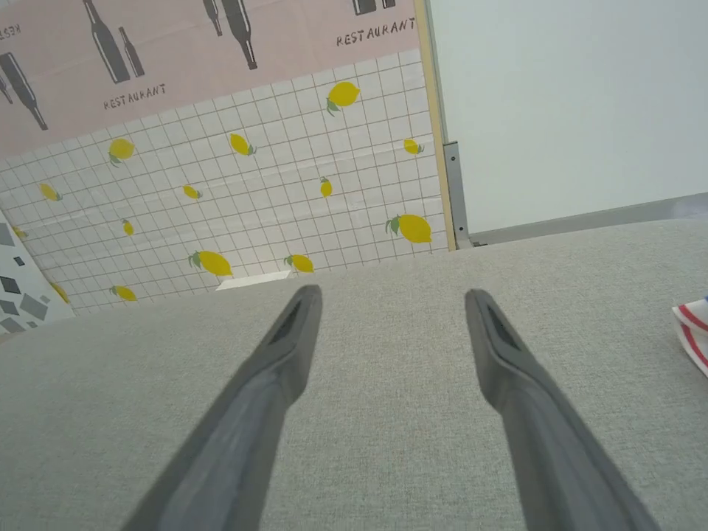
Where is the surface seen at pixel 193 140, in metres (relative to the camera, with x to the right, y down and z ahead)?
(-0.396, -0.310, 0.926)

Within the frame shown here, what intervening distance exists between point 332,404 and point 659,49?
1.18 metres

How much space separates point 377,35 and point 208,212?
2.012 feet

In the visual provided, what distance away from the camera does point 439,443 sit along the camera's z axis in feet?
0.73

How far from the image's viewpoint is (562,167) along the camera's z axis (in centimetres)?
101.3

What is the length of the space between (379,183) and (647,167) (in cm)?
78.8

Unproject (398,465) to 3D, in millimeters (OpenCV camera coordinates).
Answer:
(27, 120, 216)

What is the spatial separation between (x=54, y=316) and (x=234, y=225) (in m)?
0.77

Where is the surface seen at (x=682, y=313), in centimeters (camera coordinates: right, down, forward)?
(22.2, 3.3, 22.7)

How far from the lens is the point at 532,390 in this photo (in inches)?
2.78

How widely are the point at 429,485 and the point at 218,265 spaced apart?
1.00 m

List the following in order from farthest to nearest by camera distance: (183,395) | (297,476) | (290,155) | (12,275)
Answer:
(12,275) > (290,155) > (183,395) > (297,476)

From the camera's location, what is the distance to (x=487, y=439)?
21.5cm

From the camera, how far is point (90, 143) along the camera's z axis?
0.96 metres

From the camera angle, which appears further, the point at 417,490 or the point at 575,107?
the point at 575,107

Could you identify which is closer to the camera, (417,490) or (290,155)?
(417,490)

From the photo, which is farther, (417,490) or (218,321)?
(218,321)

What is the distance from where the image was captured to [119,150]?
0.96m

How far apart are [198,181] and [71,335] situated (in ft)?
1.84

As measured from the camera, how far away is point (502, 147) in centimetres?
100.9

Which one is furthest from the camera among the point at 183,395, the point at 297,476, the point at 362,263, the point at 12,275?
the point at 12,275

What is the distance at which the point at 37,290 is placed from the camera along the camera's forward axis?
4.006 ft

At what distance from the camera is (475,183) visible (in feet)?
3.50
